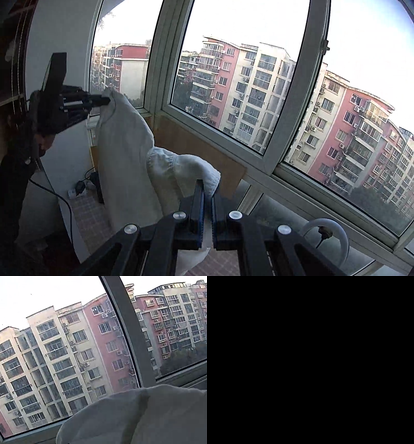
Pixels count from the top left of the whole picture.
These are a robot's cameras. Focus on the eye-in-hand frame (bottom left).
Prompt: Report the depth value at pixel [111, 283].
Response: approx. 53.6 cm

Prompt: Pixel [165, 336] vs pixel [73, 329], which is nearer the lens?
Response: pixel [73, 329]

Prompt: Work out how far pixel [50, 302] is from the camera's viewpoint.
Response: approx. 52.6 cm

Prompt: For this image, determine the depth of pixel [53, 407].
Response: approx. 56.1 cm

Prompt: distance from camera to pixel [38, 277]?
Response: approx. 50.5 cm

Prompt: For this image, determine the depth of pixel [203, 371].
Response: approx. 64.8 cm

